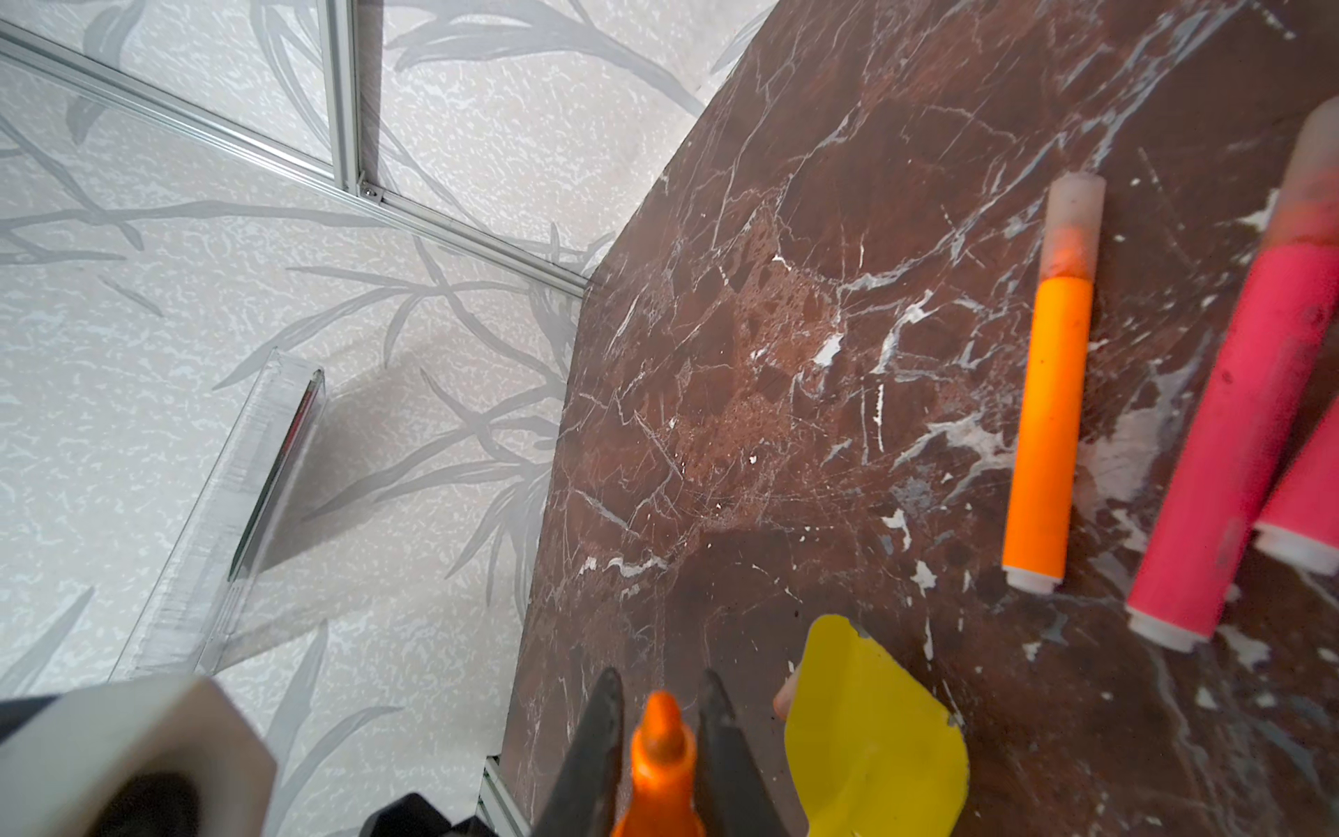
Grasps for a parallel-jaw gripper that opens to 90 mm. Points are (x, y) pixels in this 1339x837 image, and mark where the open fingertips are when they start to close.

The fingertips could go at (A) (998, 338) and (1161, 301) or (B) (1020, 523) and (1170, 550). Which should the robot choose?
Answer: A

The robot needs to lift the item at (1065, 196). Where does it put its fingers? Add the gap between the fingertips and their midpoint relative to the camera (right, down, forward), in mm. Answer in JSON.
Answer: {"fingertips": [[1004, 385], [1135, 374]], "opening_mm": 36, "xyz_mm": [141, -13, 161]}

